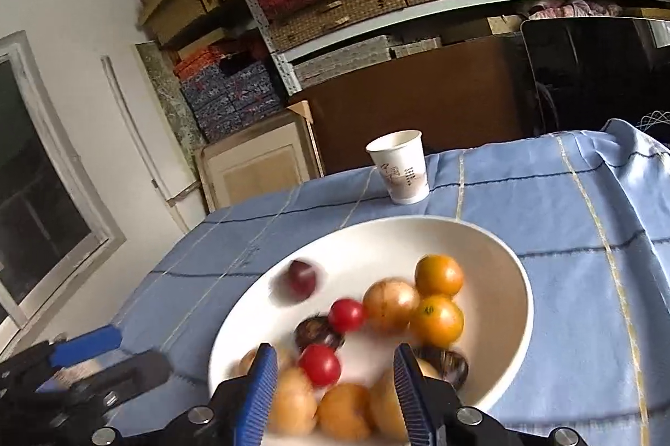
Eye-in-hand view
Operator: If a pointer moved straight across the picture from right to left, would it pass the dark purple fruit at pixel column 313, row 329 before the orange at pixel column 438, row 273? Format: JSON
Robot: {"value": "no"}
Operator: Would panning the wrist camera slightly left bring the orange at pixel column 438, row 273 nearer the image centre? Format: JSON
Robot: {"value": "no"}
